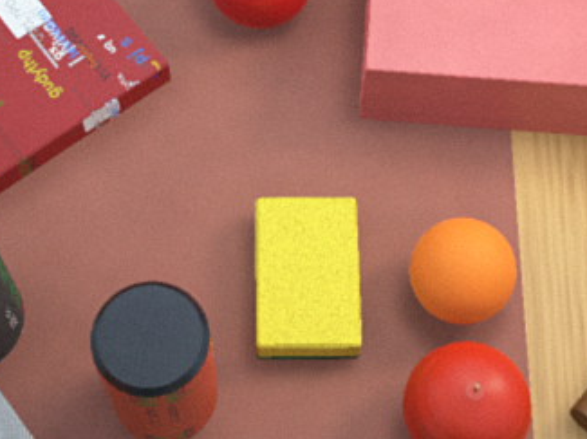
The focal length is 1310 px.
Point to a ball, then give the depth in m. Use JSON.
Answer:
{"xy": [463, 271], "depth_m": 0.800}

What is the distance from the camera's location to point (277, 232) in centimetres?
84.6

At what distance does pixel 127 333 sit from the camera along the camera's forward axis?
0.722 m

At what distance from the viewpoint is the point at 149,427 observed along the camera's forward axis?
30.59 inches

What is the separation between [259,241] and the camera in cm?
84.4

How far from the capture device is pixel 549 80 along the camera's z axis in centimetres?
84.2

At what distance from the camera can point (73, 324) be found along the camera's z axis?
850 mm

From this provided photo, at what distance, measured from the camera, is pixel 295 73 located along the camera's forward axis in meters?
0.923

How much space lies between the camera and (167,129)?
2.968 feet
